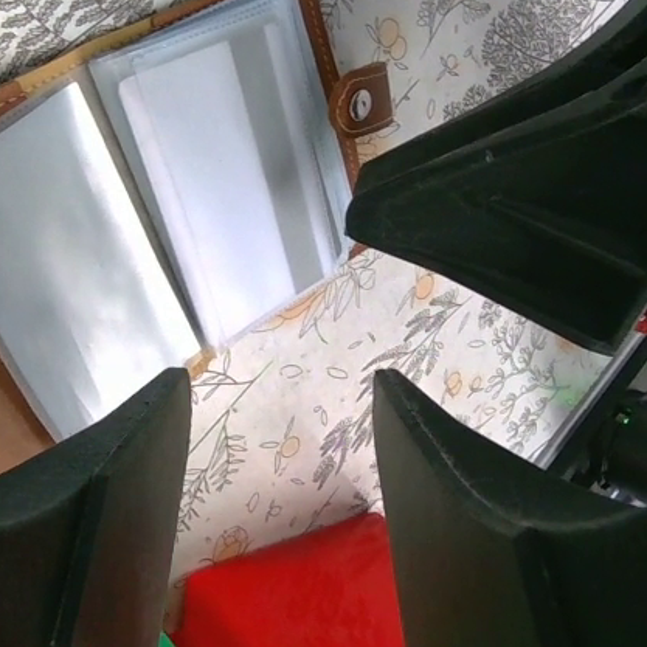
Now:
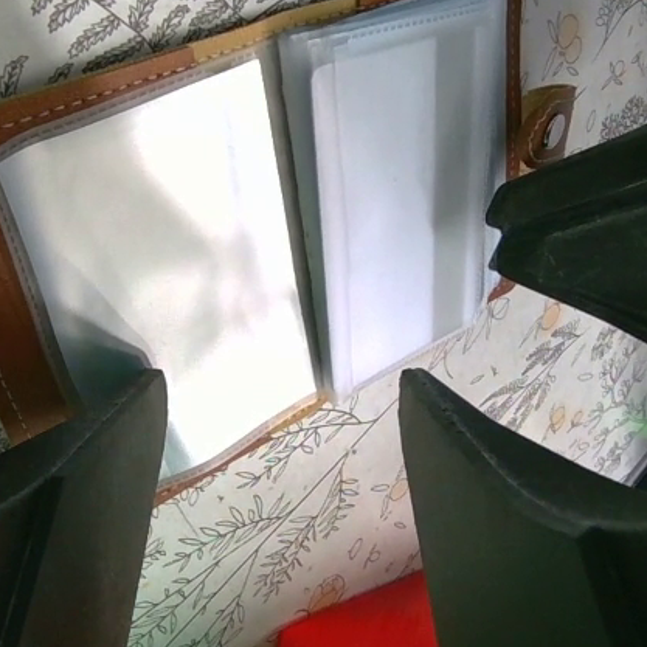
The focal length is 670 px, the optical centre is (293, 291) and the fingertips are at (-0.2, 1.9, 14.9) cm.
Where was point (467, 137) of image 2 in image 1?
[282, 118]
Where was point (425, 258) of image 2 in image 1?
[268, 222]
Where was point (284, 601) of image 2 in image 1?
[186, 549]
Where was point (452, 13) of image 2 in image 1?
[239, 17]
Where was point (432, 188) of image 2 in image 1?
[258, 163]
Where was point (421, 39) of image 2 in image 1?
[214, 43]
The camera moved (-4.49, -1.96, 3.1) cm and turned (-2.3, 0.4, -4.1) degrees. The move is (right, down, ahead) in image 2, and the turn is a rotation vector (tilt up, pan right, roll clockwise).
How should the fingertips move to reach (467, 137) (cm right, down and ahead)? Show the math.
Same point in image 1: (282, 118)
Lens distortion: small
With the camera's turn undone = (282, 118) rotated by (2.3, -0.4, 4.1) degrees = (291, 88)
Disparity in x = 291 - 467 = -176 px
Pixels from centre = 291 - 293 = -2 px
Depth = (focal length × move right - pixels from centre × move ahead) / disparity = (670 × (-4.49) - (-2) × 3.1) / (-176) = (-3008.3 - (-6.2)) / (-176) = -3002.1 / (-176) = 17.1 cm
Right of the camera = (x - centre x) × depth / focal length = (467 - 293) × 17.1 / 670 = 4.4 cm
Down from the camera = (y - centre y) × depth / focal length = (137 - 291) × 17.1 / 670 = -3.9 cm
Offset = (right, down, depth) - fingertips = (4.4, -3.9, 17.1) - (-0.2, 1.9, 14.9) = (4.6, -5.8, 2.2) cm
Between the fingers? no
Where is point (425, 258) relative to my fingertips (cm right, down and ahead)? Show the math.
Same point in image 1: (268, 222)
Lens distortion: small
With the camera's turn undone = (268, 222) rotated by (2.3, -0.4, 4.1) degrees = (269, 193)
Disparity in x = 269 - 425 = -156 px
Pixels from centre = 269 - 293 = -24 px
Depth = (focal length × move right - pixels from centre × move ahead) / disparity = (670 × (-4.49) - (-24) × 3.1) / (-156) = (-3008.3 - (-74.4)) / (-156) = -2933.9 / (-156) = 18.8 cm
Right of the camera = (x - centre x) × depth / focal length = (425 - 293) × 18.8 / 670 = 3.7 cm
Down from the camera = (y - centre y) × depth / focal length = (258 - 291) × 18.8 / 670 = -0.9 cm
Offset = (right, down, depth) - fingertips = (3.7, -0.9, 18.8) - (-0.2, 1.9, 14.9) = (3.9, -2.8, 3.9) cm
Between the fingers? no
